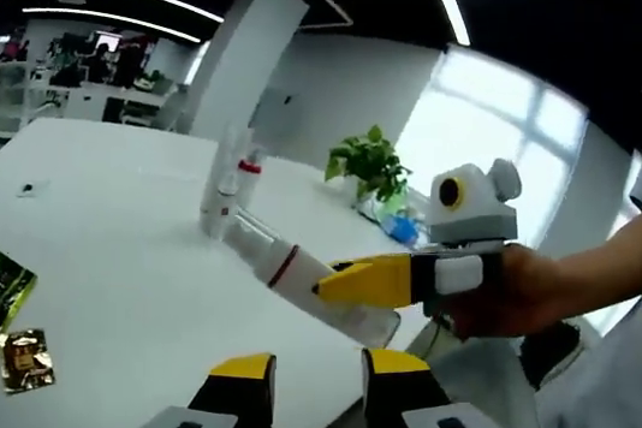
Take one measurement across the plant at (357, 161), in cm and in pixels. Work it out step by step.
Real span ~ 35.5 cm
Endpoints: (342, 140), (385, 200)
Apparent span = sqrt((385 - 342)**2 + (200 - 140)**2) = 74 px
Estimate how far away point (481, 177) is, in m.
0.168
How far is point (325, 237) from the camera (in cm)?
65.1
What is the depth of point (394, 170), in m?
1.105
